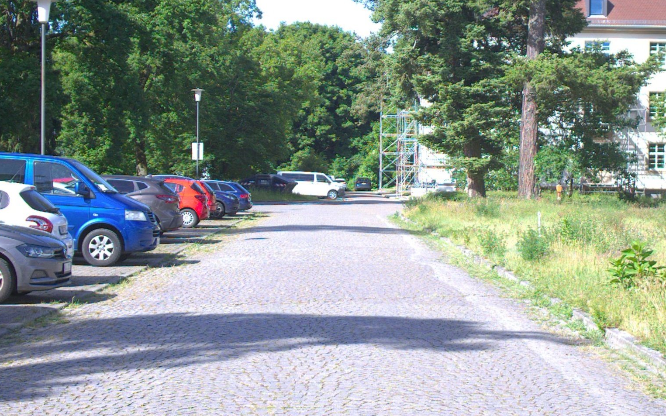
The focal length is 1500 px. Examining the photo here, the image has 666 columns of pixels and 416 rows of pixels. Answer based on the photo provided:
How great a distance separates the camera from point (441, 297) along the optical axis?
19387mm

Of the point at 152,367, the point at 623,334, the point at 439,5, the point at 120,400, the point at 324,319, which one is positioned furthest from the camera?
the point at 439,5

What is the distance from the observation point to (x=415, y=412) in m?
9.68

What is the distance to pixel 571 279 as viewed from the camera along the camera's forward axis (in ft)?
65.6

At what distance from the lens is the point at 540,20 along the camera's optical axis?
6837cm

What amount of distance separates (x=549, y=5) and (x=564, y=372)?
56.3 meters

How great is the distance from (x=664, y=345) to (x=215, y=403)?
5.24 meters

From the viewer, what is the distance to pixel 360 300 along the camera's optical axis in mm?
18295

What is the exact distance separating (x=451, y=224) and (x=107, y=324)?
28939mm

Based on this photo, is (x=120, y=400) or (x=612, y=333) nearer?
(x=120, y=400)

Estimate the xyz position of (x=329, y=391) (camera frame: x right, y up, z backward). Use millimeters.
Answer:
(-21, -1270, -10437)

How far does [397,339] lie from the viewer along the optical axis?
13.9m

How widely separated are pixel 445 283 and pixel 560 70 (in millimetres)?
40445

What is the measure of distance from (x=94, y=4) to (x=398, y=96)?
1519 cm

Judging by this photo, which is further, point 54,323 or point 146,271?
point 146,271

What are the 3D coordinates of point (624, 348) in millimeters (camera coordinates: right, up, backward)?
(2772, -1321, -14170)

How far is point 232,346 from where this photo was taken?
13182 millimetres

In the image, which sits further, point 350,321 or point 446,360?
point 350,321

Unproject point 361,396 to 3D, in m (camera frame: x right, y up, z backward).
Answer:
(0.20, -1.27, -10.17)

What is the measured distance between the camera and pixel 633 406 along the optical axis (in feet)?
33.7

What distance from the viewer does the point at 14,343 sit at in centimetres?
1431

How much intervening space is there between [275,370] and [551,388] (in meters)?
2.11

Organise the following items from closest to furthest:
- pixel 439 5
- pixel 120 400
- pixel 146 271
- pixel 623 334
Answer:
pixel 120 400, pixel 623 334, pixel 146 271, pixel 439 5
